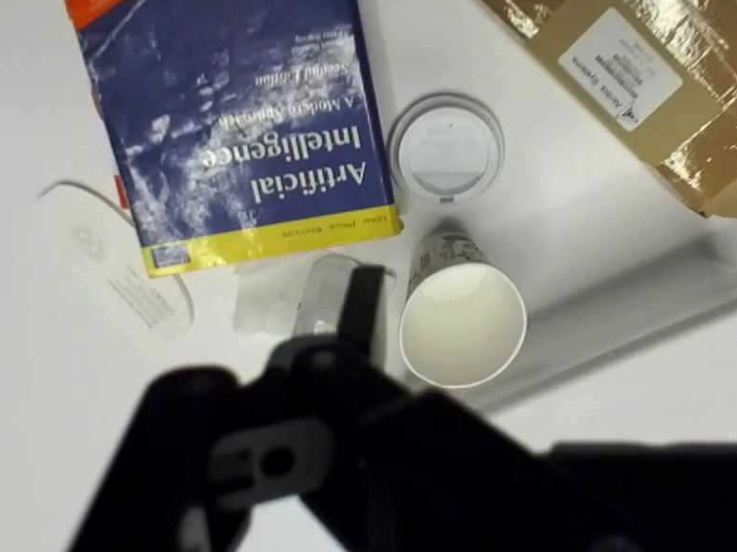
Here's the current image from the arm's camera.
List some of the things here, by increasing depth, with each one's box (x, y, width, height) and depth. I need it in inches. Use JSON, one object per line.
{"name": "white cup lid", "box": [391, 94, 112, 110], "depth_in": 20.6}
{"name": "white paper cup", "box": [399, 232, 129, 157], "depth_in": 21.0}

